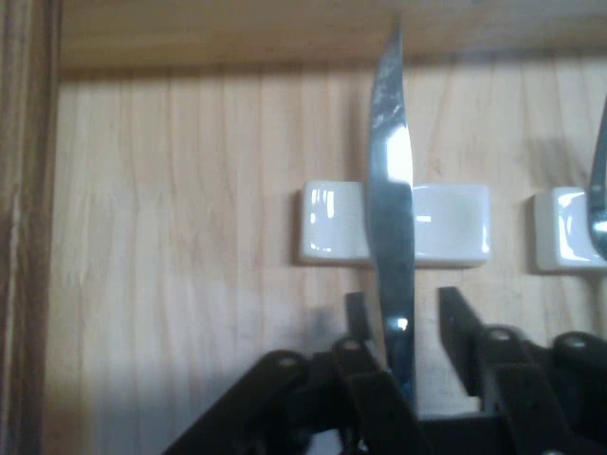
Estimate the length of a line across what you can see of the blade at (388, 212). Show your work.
Actual size ~ 1.7 cm
Endpoints: (366, 213), (411, 212)
Apparent size = sqrt((411 - 366)**2 + (213 - 212)**2) = 45 px
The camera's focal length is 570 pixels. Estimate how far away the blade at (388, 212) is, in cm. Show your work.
Depth = focal length * actual size / apparent size = 570 * 1.7 / 45 = 21.5 cm
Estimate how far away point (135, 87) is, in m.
0.249
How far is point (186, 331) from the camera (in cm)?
23.1
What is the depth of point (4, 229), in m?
0.132
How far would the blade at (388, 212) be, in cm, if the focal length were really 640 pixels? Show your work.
Depth = focal length * actual size / apparent size = 640 * 1.7 / 45 = 24.2 cm
